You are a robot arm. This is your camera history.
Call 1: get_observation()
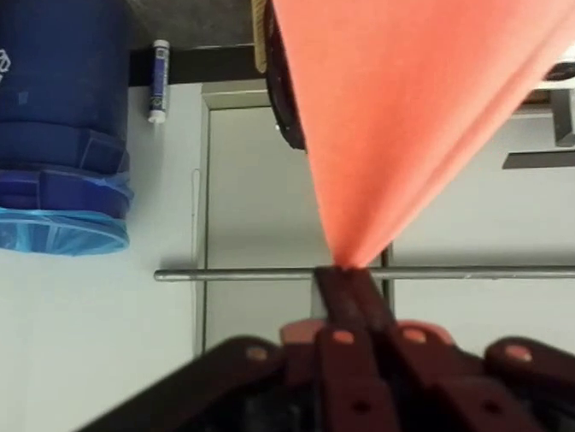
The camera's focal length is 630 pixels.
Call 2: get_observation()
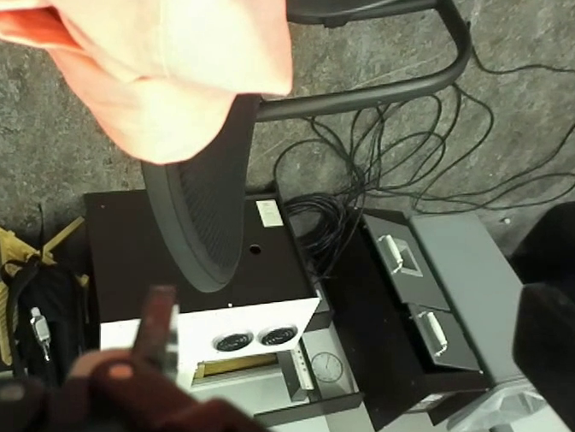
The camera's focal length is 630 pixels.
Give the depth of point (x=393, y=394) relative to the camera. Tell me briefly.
The camera is separated from point (x=393, y=394) by 212 cm.
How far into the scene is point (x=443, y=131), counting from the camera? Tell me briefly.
Looking through the camera, point (x=443, y=131) is about 231 cm away.
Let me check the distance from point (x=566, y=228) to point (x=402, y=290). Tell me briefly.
From point (x=566, y=228) to point (x=402, y=290) it is 126 cm.
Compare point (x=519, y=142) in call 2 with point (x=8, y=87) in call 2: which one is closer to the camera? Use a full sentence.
Looking at point (x=519, y=142) in call 2 and point (x=8, y=87) in call 2, the camera sits closer to point (x=8, y=87) in call 2.
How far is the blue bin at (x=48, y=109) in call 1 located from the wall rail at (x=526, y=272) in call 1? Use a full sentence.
A string stretched from the blue bin at (x=48, y=109) in call 1 to the wall rail at (x=526, y=272) in call 1 would measure 175 cm.
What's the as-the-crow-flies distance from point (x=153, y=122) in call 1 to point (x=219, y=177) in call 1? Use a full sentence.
The distance of point (x=153, y=122) in call 1 from point (x=219, y=177) in call 1 is about 38 cm.
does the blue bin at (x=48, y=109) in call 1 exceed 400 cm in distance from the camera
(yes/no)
No.
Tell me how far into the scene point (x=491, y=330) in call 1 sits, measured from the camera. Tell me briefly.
The depth of point (x=491, y=330) in call 1 is 229 cm.
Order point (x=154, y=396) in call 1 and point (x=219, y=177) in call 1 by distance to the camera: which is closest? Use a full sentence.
Between point (x=154, y=396) in call 1 and point (x=219, y=177) in call 1, the lens is nearest to point (x=154, y=396) in call 1.
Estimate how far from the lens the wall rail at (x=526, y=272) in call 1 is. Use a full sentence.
Seen from the camera, the wall rail at (x=526, y=272) in call 1 lies at a depth of 229 cm.
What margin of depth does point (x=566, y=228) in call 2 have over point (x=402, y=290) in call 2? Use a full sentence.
With point (x=402, y=290) in call 2 set to zero depth, point (x=566, y=228) in call 2 sits at 87 cm.
